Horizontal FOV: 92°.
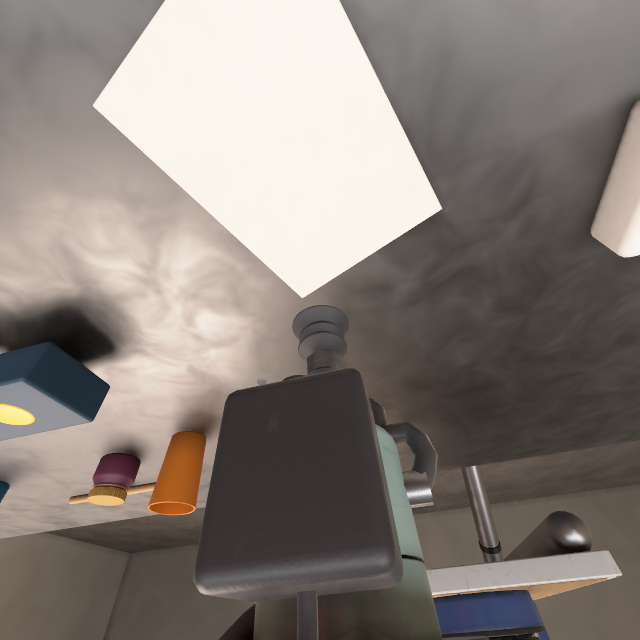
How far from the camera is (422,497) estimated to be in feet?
0.259

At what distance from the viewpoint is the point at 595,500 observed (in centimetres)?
352.4

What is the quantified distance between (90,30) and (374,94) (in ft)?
0.578

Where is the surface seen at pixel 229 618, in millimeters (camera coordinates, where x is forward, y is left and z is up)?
(3642, 1069, -3527)

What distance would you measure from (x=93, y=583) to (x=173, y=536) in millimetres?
1100

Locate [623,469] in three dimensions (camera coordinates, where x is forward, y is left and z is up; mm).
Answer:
(3131, -3083, -1519)

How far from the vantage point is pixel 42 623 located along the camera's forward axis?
10.659ft

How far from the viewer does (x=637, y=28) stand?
19.7 centimetres

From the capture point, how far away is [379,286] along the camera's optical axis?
33.1cm

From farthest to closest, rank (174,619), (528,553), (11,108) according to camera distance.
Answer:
(174,619), (528,553), (11,108)

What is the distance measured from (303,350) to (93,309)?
0.314m

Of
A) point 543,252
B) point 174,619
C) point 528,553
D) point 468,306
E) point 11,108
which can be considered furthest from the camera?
point 174,619

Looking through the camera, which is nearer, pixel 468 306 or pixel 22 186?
pixel 22 186

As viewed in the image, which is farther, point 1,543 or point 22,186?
point 1,543

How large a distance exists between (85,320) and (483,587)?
0.571 m

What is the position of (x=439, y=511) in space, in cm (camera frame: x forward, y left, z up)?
(383.1, -148.5, -238.0)

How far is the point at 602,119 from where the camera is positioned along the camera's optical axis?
0.761 ft

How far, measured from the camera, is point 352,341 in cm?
39.1

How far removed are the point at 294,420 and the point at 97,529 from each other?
15.981ft

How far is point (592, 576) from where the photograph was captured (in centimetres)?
36.6

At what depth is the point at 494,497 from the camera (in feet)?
11.670

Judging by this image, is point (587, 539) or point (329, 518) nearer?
point (329, 518)

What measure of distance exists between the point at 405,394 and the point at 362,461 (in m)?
0.463
